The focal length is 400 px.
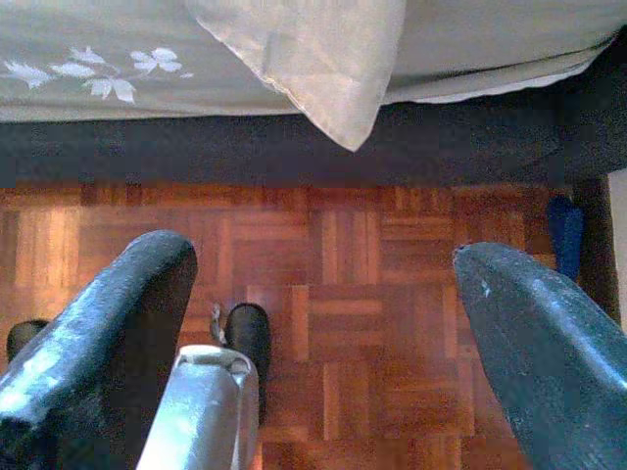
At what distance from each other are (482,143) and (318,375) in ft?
1.445

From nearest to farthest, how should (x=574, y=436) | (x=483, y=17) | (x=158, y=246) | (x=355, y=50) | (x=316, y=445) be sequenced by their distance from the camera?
(x=574, y=436), (x=158, y=246), (x=355, y=50), (x=483, y=17), (x=316, y=445)

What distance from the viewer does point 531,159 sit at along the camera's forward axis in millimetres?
484

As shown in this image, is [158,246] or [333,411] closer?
[158,246]

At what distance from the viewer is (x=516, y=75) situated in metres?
0.366

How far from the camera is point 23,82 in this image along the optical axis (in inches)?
13.04

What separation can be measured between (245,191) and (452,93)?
0.391m

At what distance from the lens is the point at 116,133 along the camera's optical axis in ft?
1.370

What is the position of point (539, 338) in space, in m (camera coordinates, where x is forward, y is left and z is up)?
(0.067, -0.040, -0.019)

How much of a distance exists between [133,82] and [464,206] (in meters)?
0.556

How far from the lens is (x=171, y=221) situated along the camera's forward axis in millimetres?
664

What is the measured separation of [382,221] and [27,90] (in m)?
0.514

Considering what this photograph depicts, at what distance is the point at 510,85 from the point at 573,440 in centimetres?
39.8

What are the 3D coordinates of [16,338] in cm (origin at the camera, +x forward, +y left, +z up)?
(62.5, 47.6, -17.6)

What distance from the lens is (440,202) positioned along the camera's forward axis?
685 mm

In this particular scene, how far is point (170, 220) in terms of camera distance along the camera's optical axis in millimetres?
664

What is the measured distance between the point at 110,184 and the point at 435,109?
0.535 meters

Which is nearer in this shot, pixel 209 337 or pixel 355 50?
pixel 355 50

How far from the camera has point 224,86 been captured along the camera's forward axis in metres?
0.343

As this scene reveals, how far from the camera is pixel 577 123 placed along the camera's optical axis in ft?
1.347

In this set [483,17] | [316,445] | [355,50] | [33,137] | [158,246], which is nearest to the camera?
[158,246]

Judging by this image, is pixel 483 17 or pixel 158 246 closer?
pixel 158 246

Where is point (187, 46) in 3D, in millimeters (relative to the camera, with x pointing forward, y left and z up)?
(289, 92, 136)
